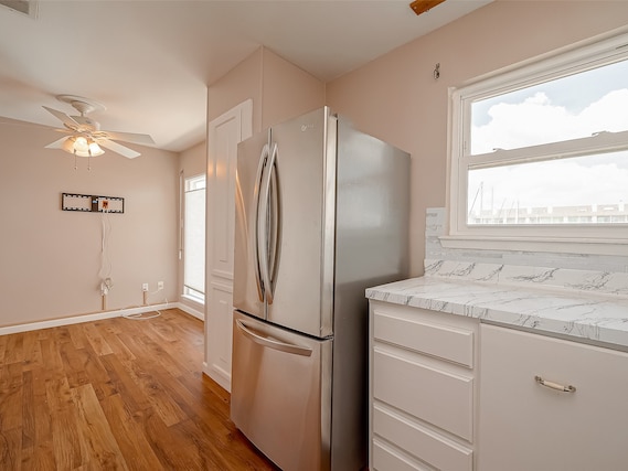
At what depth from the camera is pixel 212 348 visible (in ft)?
8.21

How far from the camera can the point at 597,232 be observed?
133 centimetres

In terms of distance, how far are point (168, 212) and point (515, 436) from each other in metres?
5.03

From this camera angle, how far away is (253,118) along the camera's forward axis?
2.11 m

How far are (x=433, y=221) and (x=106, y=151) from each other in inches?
178

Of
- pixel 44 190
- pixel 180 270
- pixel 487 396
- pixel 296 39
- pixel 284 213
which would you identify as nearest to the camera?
pixel 487 396

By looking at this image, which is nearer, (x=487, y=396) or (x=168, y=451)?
(x=487, y=396)

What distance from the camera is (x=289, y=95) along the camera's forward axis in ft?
7.45

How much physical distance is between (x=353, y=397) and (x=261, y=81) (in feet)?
6.99

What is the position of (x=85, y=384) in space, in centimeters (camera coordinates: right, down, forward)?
(-187, 122, 236)

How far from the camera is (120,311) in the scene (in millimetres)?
4256

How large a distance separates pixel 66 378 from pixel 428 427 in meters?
2.89

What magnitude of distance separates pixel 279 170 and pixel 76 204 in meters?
3.88

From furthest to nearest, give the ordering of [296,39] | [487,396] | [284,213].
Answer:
[296,39] → [284,213] → [487,396]

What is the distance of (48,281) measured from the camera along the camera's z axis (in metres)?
3.72

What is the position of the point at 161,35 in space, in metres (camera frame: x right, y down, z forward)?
(-1.06, -1.39, 2.00)

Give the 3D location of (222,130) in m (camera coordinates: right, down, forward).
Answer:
(-0.78, -0.89, 2.44)

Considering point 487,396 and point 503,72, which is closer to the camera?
point 487,396

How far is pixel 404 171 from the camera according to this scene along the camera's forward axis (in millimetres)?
1888

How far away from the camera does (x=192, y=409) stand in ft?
6.69

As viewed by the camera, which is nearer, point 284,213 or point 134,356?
point 284,213

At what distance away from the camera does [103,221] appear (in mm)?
4120

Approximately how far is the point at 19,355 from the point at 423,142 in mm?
4214
